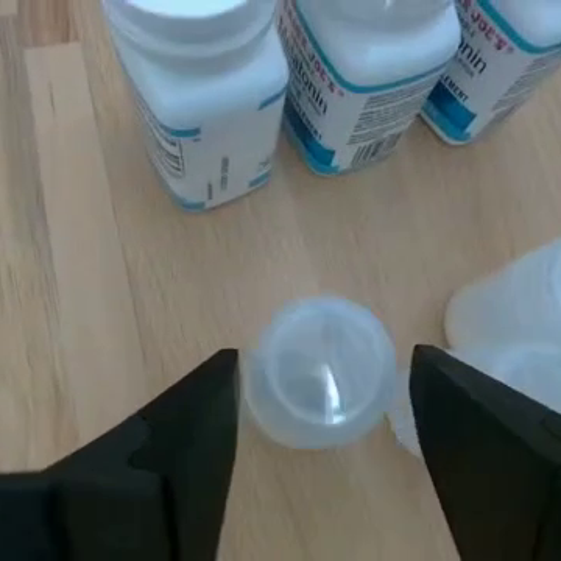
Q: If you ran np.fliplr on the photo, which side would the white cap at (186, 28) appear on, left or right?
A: right
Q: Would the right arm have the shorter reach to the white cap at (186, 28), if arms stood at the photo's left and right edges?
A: no
